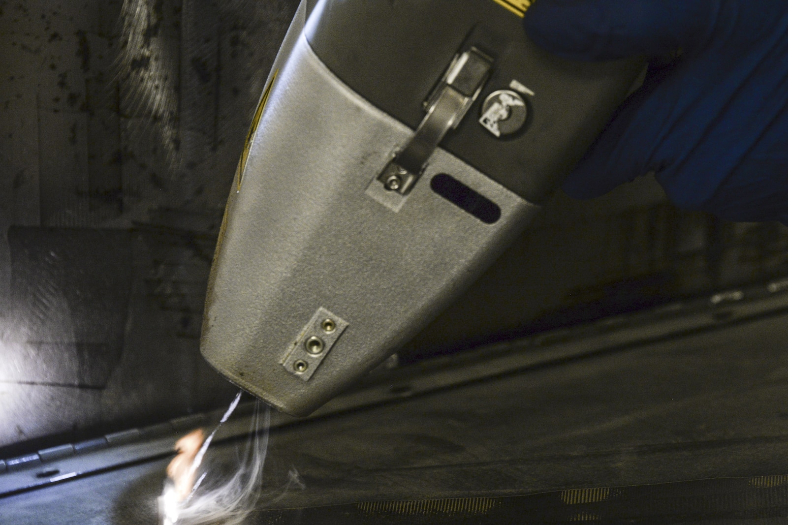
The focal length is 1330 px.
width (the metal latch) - 1.4 centimeters
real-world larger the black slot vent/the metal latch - the metal latch
